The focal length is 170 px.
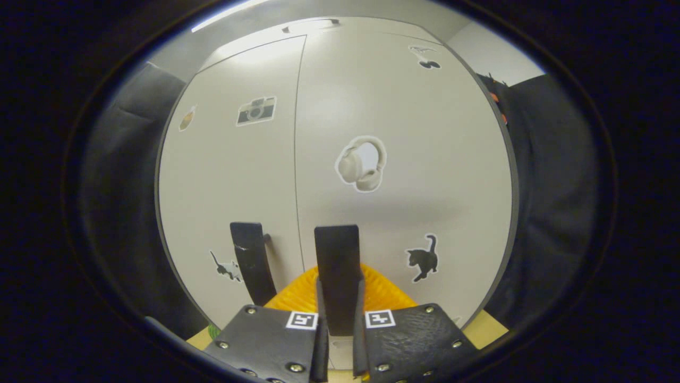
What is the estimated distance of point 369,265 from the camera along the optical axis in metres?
0.150

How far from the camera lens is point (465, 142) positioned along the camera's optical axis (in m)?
0.139

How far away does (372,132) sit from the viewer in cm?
14.5

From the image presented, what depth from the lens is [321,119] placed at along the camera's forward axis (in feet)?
0.481

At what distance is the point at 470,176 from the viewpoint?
140 mm

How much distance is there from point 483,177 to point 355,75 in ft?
0.628

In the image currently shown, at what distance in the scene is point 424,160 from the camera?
5.63 inches

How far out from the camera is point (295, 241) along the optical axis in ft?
0.500

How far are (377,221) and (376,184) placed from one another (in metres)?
0.037

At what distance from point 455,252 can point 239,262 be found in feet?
0.697

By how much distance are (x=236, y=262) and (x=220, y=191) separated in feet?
0.309

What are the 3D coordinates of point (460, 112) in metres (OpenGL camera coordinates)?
(0.138, 0.109, -0.138)

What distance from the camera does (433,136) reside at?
141 mm

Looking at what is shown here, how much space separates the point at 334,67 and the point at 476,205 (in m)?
0.238

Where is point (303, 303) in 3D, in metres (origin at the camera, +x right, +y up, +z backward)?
(-0.021, -0.068, -0.075)

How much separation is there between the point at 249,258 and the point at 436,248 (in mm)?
174

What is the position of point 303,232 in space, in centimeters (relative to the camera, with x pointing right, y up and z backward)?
(-3.5, -3.9, -15.1)

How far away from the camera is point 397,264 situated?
148 mm
